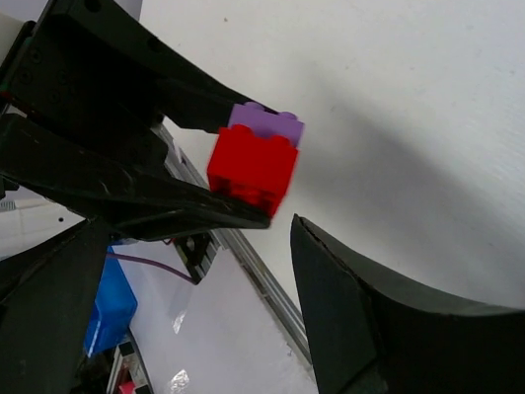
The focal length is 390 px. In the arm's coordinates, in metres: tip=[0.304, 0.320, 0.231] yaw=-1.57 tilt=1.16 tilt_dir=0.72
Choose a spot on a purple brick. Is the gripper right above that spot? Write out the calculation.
Purple brick: pixel (266, 124)
Going straight down, the gripper lands at: (464, 184)
Gap right in the picture ≈ -0.005 m
Gap up in the picture ≈ 0.038 m
Picture right, in the arm's axes = (cos(yaw), sin(yaw)) = (cos(-1.57), sin(-1.57)) = (0.001, -1.000)
Picture up, in the arm's axes = (-sin(yaw), cos(yaw)) = (1.000, 0.001)
Move = gap right × picture right + gap up × picture up = -0.005 × (0.001, -1.000) + 0.038 × (1.000, 0.001) = (0.038, 0.005) m
New position = tip + move = (0.304, 0.320) + (0.038, 0.005) = (0.342, 0.325) m
Length of the move = √(0.038² + 0.005²) = 0.038 m
Lined up (within 0.02 m)? 0.038 ≥ 0.02, so no
